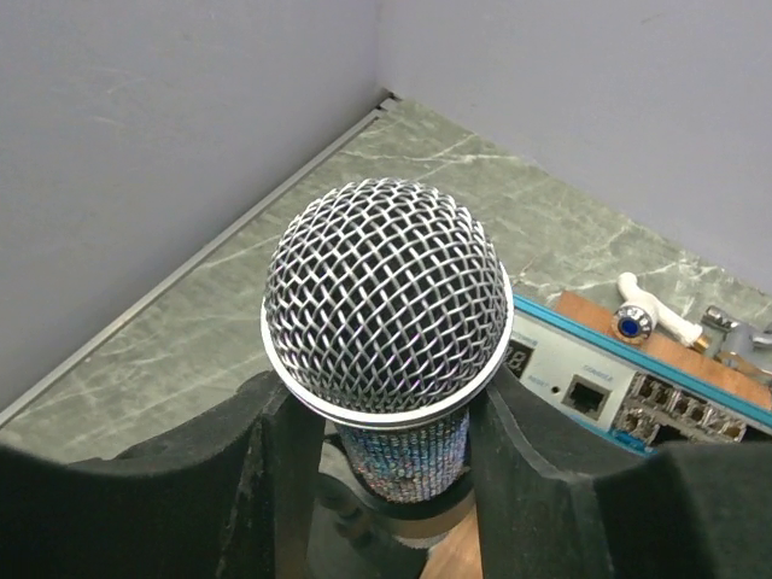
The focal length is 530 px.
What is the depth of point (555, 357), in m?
0.228
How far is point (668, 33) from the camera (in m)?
0.468
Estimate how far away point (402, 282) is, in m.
0.098
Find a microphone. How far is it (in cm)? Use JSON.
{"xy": [387, 302], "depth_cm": 9.7}
